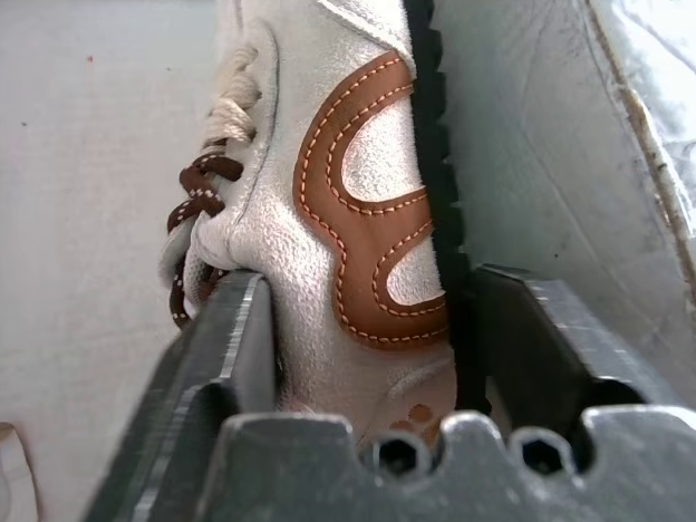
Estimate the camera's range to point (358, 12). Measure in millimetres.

It's roughly 99 mm from the lens.

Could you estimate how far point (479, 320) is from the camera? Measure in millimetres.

Point (479, 320) sits about 96 mm away.

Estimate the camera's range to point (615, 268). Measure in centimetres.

Roughly 8.0 cm.

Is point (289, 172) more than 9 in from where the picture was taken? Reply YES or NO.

NO

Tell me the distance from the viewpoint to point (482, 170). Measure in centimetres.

Looks like 10.8 cm.

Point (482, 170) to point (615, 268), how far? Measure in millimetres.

It comes to 40 mm.

